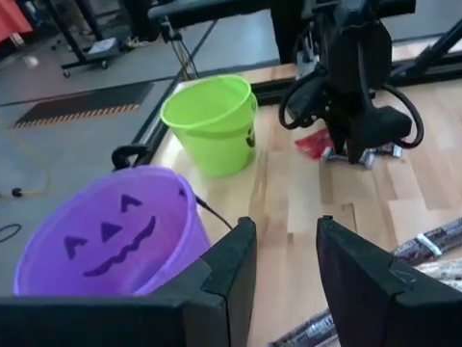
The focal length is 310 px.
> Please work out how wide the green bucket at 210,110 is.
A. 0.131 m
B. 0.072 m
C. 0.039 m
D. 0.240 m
A
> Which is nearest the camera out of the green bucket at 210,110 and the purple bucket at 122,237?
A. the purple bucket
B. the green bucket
A
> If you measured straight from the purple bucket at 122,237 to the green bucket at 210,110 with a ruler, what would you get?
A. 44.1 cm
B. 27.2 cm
B
